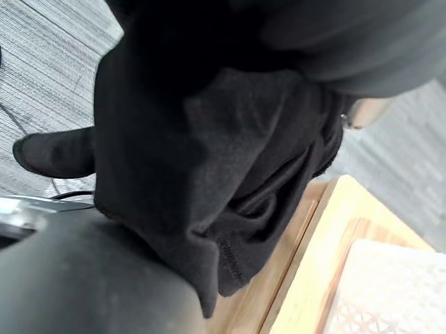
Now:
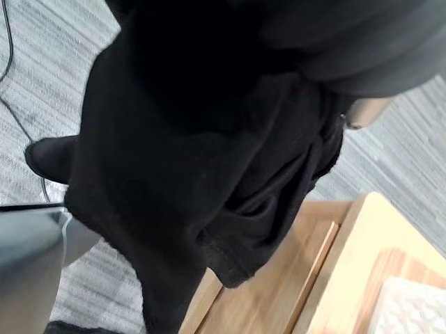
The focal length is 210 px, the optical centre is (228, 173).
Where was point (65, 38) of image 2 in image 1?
[51, 37]
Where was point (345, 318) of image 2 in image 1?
[323, 272]
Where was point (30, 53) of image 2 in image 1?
[18, 54]
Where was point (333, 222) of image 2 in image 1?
[314, 200]
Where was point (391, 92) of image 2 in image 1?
on the gripper
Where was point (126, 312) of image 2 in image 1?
hidden
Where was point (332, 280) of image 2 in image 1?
[312, 244]
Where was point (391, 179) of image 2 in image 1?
[371, 158]
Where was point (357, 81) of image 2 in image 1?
on the gripper
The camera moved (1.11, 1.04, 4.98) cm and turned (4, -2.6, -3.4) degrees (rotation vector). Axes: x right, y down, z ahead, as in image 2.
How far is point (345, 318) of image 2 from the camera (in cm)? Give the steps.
Match in image 1: (323, 272)
Lens distortion: small
Corrected for the turn = (323, 272) rotated by (-4, 2.6, 3.4) degrees = (332, 299)
Shift in y = 299 - 318 = -19 px
Pixels from centre = 299 - 173 = 126 px
Depth = (focal length * move down - pixels from centre * move ahead) / shift = (210 * 1.04 - 126 * 4.98) / (-19) = (218.4 - 627.48) / (-19) = -409.08 / (-19) = 21.5 cm
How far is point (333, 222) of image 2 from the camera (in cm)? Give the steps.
Match in image 1: (314, 200)
Lens distortion: small
Corrected for the turn = (314, 200) rotated by (-4, 2.6, 3.4) degrees = (324, 221)
Shift in x = 324 - 333 = -9 px, too small to triangulate
Estimated depth ~ 23.9 cm
